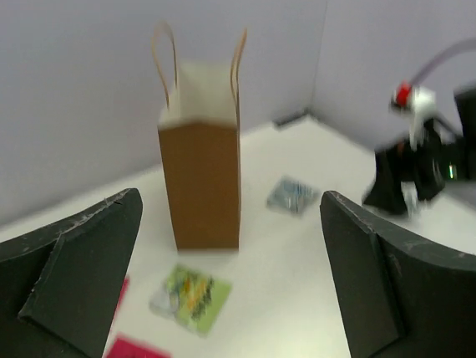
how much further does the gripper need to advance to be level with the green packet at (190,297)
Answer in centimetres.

7.5 centimetres

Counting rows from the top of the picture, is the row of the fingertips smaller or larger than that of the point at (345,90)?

larger

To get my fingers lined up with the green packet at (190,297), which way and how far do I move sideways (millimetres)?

73 millimetres to the left

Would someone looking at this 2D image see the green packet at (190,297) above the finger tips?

no

